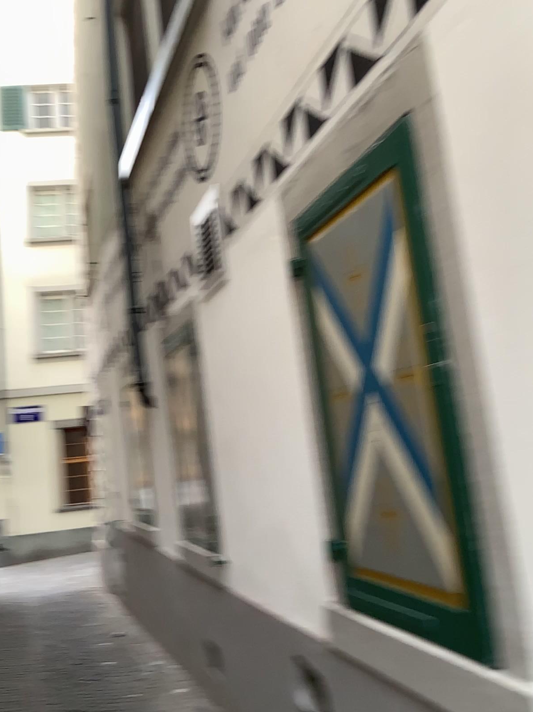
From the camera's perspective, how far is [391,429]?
229cm

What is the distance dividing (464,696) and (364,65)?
1.90 m

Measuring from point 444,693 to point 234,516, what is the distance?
221 centimetres

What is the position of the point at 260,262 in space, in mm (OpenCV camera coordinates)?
(-26, -438, 3325)

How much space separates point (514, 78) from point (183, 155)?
3.27 metres

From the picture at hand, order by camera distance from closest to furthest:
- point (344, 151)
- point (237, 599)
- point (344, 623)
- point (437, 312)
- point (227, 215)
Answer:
point (437, 312)
point (344, 151)
point (344, 623)
point (227, 215)
point (237, 599)

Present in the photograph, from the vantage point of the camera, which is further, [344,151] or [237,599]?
[237,599]

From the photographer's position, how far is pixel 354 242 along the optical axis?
2.44m

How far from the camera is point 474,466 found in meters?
1.88

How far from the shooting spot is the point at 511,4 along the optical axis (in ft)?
5.19

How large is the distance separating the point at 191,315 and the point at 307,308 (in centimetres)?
205

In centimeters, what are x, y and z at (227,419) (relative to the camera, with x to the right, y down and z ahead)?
(-23, 37, 416)

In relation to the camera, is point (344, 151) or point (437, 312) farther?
point (344, 151)

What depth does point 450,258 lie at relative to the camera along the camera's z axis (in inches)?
75.1

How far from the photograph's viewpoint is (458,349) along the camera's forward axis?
75.2 inches

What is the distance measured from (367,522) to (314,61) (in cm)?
168

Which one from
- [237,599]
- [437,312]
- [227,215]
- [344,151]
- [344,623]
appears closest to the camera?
[437,312]

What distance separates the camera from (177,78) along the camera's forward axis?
456 centimetres

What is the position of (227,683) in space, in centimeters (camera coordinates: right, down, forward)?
(-24, 203, 447)

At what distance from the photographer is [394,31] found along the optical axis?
6.72 ft

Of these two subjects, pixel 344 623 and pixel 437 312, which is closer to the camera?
pixel 437 312

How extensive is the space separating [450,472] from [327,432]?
0.87m

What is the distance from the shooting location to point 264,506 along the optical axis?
3631 mm
